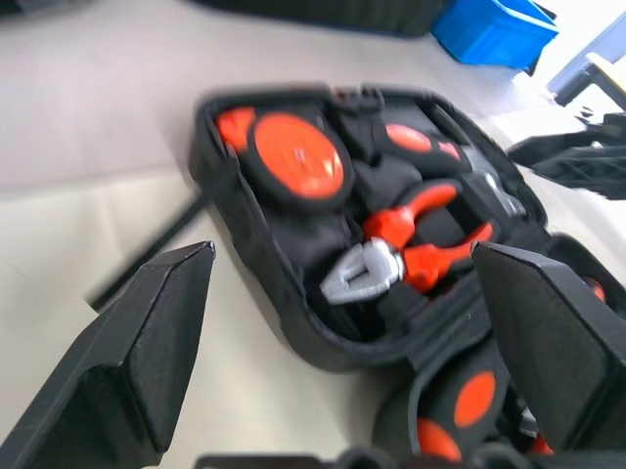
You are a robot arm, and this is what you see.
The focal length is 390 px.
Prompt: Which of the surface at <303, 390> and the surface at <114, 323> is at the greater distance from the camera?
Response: The surface at <303, 390>

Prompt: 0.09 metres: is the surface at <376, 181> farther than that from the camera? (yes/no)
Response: Yes

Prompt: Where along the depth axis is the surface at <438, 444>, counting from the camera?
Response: 0.135 metres

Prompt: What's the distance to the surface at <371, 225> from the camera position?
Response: 0.192 metres

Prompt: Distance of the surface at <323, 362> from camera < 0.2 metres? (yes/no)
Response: Yes

